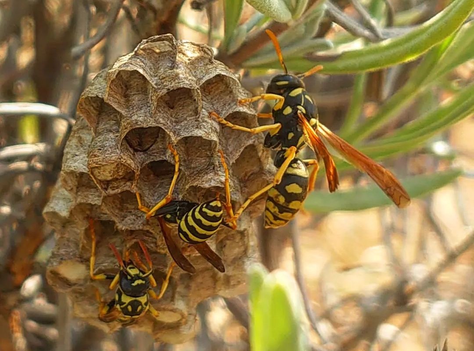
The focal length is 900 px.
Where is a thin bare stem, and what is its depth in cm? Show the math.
Location: (302, 280)
Opposite edges: (289, 222), (323, 342)
Size in the image = √((323 - 289)² + (342 - 222)²) = 125 px
Actual size ≈ 1.5 cm
Distance = focal length · actual size / size in the image = 900 · 1.5 / 125 = 10.8 cm
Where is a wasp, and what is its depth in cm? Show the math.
Location: (297, 137)
Opposite edges: (266, 30), (400, 207)
Size in the image = √((400 - 266)² + (207 - 30)²) = 222 px
Actual size ≈ 2.2 cm
Distance = focal length · actual size / size in the image = 900 · 2.2 / 222 = 8.9 cm
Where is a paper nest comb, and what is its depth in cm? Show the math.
Location: (146, 165)
Opposite edges: (117, 328), (184, 41)
Size in the image = √((184 - 117)² + (328 - 41)²) = 295 px
Actual size ≈ 2.7 cm
Distance = focal length · actual size / size in the image = 900 · 2.7 / 295 = 8.2 cm
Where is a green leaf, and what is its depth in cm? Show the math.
Location: (377, 195)
Opposite edges: (306, 207), (462, 173)
Size in the image = √((462 - 306)² + (207 - 173)²) = 160 px
Actual size ≈ 1.8 cm
Distance = focal length · actual size / size in the image = 900 · 1.8 / 160 = 10.1 cm
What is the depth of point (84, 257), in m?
0.09
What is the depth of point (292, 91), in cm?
9.0
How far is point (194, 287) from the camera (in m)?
0.09
